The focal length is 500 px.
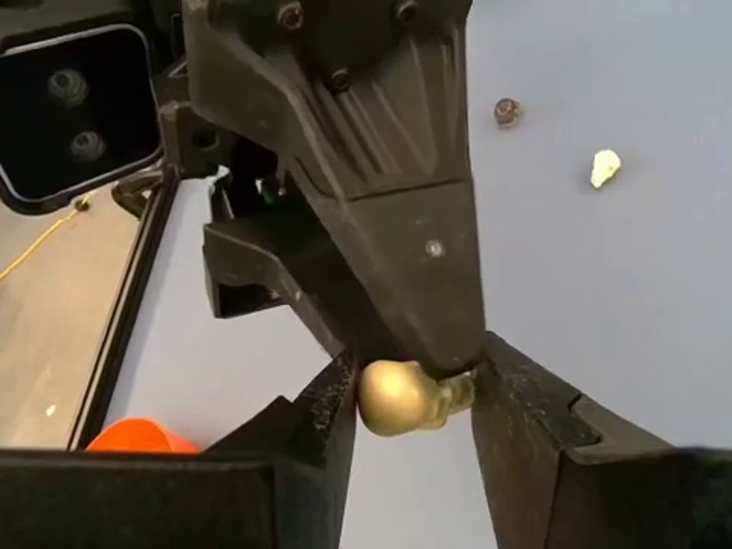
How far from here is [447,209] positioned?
101 mm

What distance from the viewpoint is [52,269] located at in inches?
97.55

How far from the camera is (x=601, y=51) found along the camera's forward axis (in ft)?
1.212

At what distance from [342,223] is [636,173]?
0.284 m

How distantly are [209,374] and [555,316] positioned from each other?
273 mm

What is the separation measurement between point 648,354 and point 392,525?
0.171 m

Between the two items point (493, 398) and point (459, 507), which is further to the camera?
point (459, 507)

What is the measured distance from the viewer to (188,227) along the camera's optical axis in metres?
0.516

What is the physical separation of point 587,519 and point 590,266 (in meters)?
0.263

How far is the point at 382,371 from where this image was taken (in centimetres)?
10.0

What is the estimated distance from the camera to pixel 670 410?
24.7cm

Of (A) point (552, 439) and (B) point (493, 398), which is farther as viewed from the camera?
(B) point (493, 398)

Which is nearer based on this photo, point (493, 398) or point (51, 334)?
point (493, 398)

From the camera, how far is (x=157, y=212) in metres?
0.543

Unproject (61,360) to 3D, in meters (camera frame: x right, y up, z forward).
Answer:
(-1.308, -0.370, 2.074)

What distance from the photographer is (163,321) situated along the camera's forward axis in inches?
18.38

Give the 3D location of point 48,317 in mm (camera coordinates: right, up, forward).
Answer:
(-1504, -205, 2283)

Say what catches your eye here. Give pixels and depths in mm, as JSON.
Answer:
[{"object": "small pale-yellow rounded trinket", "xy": [395, 398], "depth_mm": 96}]
